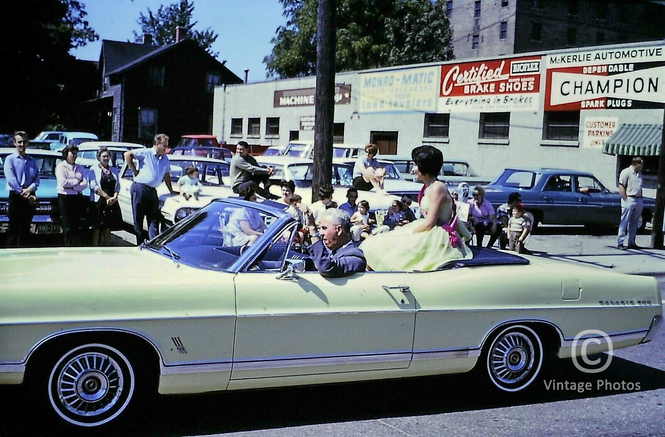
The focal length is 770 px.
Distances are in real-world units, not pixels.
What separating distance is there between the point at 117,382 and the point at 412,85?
26.2 metres

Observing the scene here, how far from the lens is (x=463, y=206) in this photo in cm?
1282

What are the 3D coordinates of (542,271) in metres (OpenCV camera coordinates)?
(1.51, 0.38, 5.56)

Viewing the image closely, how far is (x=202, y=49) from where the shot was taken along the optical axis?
167 feet

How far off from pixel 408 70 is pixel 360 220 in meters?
19.8

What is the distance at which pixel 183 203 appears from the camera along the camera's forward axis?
11477 millimetres

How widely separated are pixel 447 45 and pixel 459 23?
518 inches

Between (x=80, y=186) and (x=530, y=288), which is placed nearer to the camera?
(x=530, y=288)

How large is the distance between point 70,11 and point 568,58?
35.3 m

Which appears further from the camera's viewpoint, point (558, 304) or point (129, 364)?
point (558, 304)

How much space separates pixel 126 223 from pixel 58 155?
5.24 feet

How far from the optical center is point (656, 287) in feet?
19.2

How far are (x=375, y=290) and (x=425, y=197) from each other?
1.23 metres

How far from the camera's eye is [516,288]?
5340mm

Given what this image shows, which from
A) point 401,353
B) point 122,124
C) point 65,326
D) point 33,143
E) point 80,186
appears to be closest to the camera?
point 65,326

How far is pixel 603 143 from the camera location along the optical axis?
75.8 feet

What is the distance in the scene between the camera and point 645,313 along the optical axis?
577cm

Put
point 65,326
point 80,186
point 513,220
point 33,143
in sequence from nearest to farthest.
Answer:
point 65,326, point 80,186, point 513,220, point 33,143

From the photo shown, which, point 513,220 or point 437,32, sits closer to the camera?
point 513,220

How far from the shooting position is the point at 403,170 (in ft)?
65.5

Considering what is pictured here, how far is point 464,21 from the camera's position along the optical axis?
205 feet

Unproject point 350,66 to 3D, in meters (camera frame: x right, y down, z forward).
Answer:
(1.13, -9.74, 49.34)

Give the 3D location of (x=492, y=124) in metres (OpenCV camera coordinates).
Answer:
(5.53, -3.23, 26.59)
